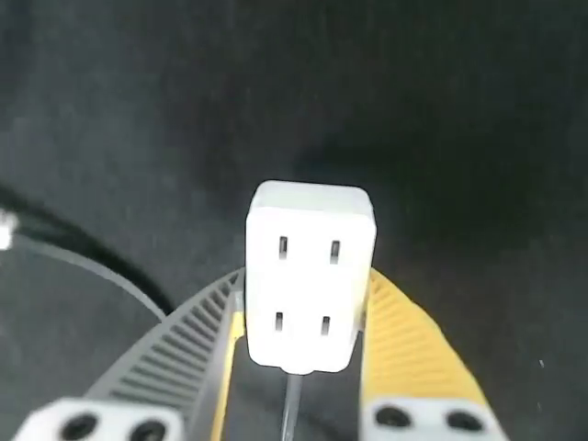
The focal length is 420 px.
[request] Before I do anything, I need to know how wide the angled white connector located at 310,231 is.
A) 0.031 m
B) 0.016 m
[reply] A) 0.031 m
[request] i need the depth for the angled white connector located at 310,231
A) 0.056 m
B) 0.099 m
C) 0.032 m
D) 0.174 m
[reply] B) 0.099 m
